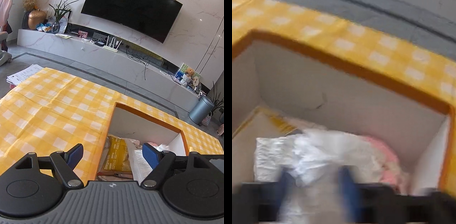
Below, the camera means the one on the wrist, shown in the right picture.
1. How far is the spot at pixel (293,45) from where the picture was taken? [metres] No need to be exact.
0.24 metres
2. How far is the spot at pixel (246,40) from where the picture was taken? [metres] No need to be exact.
0.23 metres
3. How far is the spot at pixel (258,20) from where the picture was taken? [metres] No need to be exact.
0.43 metres
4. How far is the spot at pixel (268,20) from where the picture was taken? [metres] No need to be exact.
0.43 metres
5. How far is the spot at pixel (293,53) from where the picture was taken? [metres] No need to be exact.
0.24 metres
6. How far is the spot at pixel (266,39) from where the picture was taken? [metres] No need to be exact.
0.24 metres
